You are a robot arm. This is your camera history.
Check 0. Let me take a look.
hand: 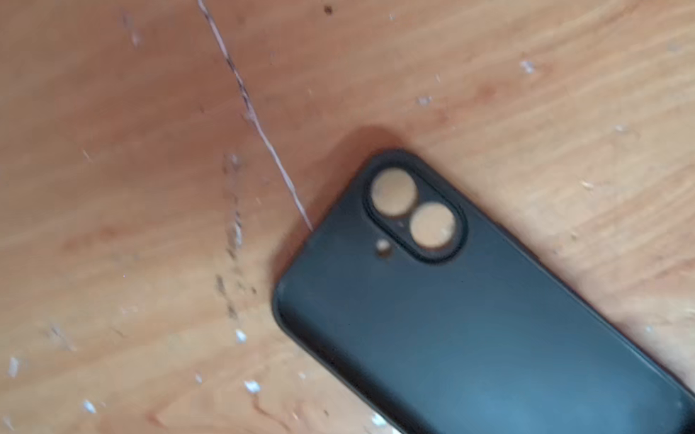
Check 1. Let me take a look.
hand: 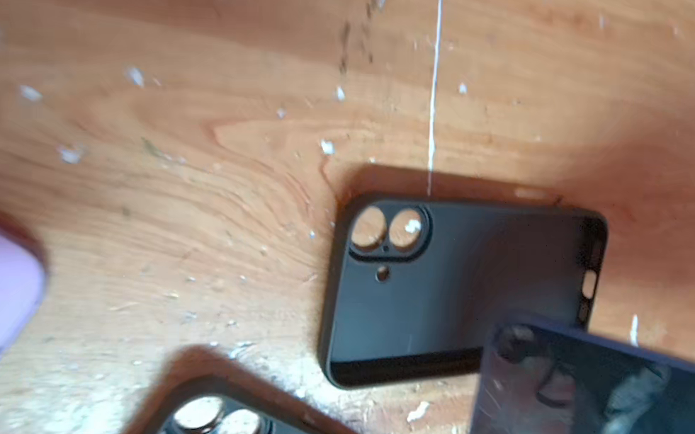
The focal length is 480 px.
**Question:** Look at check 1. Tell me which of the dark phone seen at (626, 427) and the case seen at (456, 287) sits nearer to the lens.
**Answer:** The dark phone

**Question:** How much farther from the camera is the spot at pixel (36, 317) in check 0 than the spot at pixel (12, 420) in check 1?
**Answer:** 40 millimetres

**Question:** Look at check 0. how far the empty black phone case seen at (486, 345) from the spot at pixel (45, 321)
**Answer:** Approx. 166 millimetres

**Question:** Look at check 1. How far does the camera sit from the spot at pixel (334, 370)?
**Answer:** Approx. 190 millimetres

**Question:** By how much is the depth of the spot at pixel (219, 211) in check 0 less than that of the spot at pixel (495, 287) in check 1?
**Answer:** 39 millimetres

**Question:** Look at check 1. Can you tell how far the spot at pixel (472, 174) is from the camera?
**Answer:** Approx. 204 millimetres

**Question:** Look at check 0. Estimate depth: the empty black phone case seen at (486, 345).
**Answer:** Approx. 171 millimetres

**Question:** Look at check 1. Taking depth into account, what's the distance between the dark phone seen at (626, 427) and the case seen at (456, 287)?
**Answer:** Approx. 77 millimetres

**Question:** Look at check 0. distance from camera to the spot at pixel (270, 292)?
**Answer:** Approx. 178 millimetres

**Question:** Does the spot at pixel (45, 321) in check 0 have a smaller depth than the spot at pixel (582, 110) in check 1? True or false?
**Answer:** True

